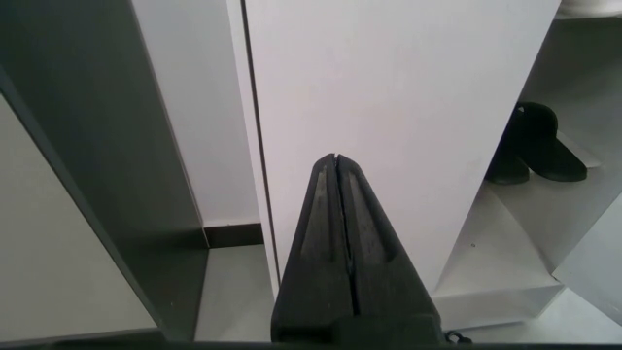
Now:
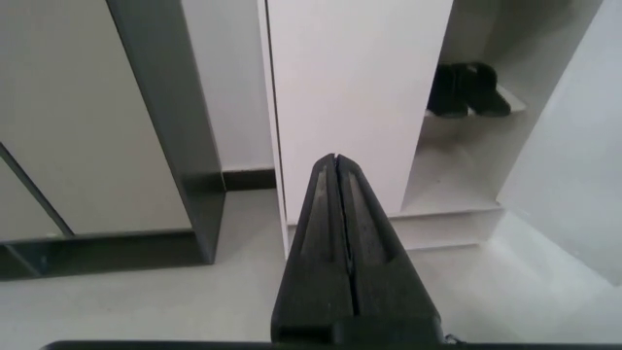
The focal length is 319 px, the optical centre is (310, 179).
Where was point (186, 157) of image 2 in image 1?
[146, 240]
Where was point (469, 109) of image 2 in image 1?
[529, 170]
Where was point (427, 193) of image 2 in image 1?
[462, 265]
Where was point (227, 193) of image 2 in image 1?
[211, 251]
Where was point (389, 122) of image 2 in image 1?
[428, 200]
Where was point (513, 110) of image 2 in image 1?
[588, 170]
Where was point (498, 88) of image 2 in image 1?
[559, 138]
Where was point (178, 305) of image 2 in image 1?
out of view
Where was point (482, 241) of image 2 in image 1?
[529, 318]
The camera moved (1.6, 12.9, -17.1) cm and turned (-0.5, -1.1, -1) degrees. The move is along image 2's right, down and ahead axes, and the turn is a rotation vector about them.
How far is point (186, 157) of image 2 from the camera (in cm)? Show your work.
Match in image 1: (146, 240)
Lens distortion: small
Corrected for the turn = (146, 240) rotated by (0.5, 1.1, 1) degrees = (153, 234)
Shift in y = 234 - 157 = 77 px
Pixels from centre = 234 - 179 = 55 px
Depth = (focal length · move down - pixels from centre · move ahead) / shift = (319 · 12.9 - 55 · (-17.1)) / 77 = (4115.1 - (-940.5)) / 77 = 5055.6 / 77 = 65.7 cm
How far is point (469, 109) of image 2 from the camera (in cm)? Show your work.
Match in image 1: (529, 170)
Lens distortion: small
Corrected for the turn = (529, 170) rotated by (0.5, 1.1, 1) degrees = (538, 171)
Shift in x = 538 - 469 = 69 px
Pixels from centre = 538 - 310 = 228 px
Depth = (focal length · move right - pixels from centre · move ahead) / shift = (319 · 1.6 - 228 · (-17.1)) / 69 = (510.4 - (-3898.8)) / 69 = 4409.2 / 69 = 63.9 cm
